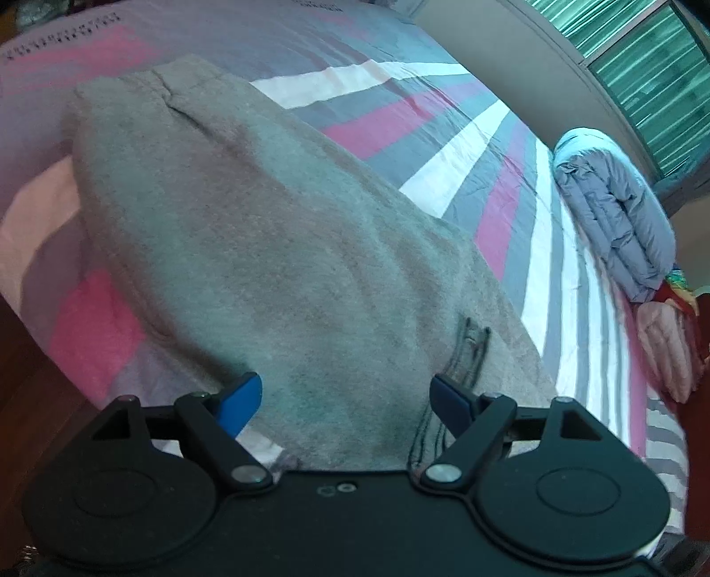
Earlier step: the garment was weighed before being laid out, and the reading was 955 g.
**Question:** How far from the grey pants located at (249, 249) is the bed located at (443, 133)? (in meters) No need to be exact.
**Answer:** ~0.43 meters

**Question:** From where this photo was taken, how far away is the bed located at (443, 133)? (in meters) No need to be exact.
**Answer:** ~0.47 meters

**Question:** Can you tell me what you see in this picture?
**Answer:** A grey garment that looks like a pair of pants lies on a bed with a striped grey, pink and white sheet, with a rolled-up quilt near the window and a black gripper with blue-tipped fingers in front.

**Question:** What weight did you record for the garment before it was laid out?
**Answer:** The recorded weight was 955 g.

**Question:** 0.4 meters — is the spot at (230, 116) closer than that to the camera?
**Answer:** yes

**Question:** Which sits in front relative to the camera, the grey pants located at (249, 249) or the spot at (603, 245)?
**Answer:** the grey pants located at (249, 249)

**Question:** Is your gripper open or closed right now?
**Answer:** It looks open

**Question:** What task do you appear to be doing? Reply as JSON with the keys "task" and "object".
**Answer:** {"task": "handling or folding clothing on a bed", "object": "grey garment"}

